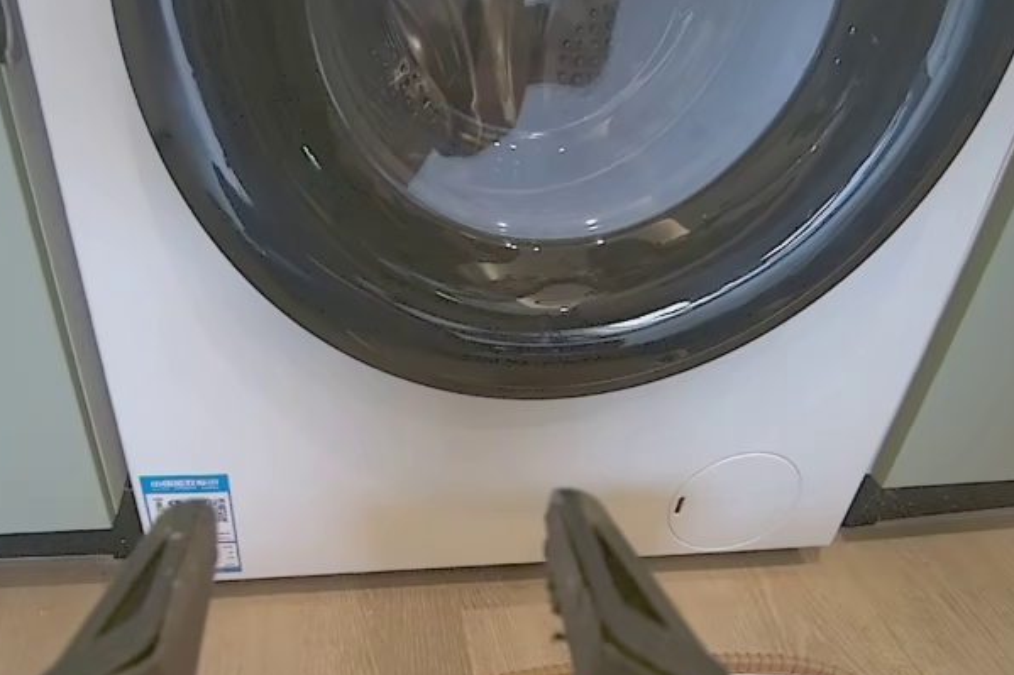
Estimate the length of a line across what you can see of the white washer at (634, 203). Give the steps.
Real size ≈ 60.6 cm
Edge pixels: (65, 203), (989, 203)
Apparent size = 989 − 65 = 924 px
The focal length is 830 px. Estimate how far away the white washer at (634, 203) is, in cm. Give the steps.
Distance = focal length × real size / apparent size = 830 × 60.6 / 924 = 54.4 cm
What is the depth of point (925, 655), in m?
0.69
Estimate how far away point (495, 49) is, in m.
0.48
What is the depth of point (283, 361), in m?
0.58
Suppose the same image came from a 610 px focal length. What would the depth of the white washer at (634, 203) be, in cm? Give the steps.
Distance = focal length × real size / apparent size = 610 × 60.6 / 924 = 40.0 cm
